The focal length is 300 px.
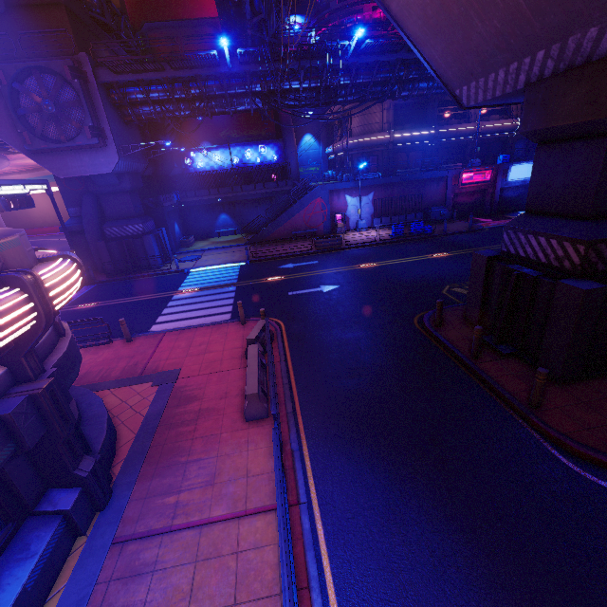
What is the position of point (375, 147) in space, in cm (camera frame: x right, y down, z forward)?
(789, -1719, 3344)

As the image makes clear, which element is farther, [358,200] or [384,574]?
[358,200]

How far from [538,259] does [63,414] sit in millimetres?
12053

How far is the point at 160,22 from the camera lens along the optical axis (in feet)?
108

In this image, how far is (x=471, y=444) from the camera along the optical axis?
6922 mm

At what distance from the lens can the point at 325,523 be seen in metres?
5.70

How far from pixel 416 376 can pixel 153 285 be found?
1839cm

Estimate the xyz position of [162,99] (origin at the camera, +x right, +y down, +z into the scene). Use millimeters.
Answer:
(-9252, -13427, 19938)

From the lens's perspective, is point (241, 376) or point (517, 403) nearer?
point (517, 403)

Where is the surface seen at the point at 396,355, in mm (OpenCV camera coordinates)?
(3210, 1776, 10430)

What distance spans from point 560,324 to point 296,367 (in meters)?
7.49

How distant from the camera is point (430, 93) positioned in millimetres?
22953

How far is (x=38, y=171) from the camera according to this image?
53062mm

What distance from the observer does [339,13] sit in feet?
88.4

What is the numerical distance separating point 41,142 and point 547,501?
26.6 metres

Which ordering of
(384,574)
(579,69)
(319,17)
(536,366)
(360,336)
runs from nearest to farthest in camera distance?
1. (384,574)
2. (579,69)
3. (536,366)
4. (360,336)
5. (319,17)

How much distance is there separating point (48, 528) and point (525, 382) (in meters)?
11.0

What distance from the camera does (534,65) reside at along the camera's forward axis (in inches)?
303

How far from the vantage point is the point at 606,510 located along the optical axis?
213 inches

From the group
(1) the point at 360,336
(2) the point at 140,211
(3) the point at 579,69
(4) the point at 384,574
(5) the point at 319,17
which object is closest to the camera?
(4) the point at 384,574

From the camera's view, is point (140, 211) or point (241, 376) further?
point (140, 211)

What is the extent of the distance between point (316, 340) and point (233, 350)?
317 cm

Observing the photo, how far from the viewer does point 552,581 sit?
4.60 meters
